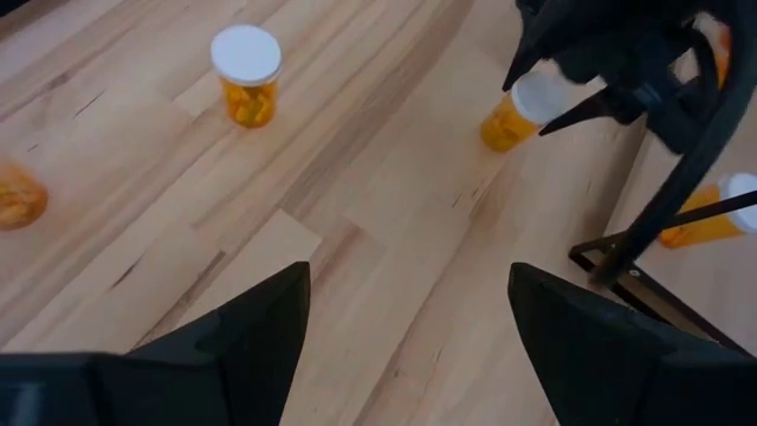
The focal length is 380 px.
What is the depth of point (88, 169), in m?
0.271
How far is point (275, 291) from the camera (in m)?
0.084
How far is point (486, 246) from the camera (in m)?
0.335
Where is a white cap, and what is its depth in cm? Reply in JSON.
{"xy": [245, 51], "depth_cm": 25.7}
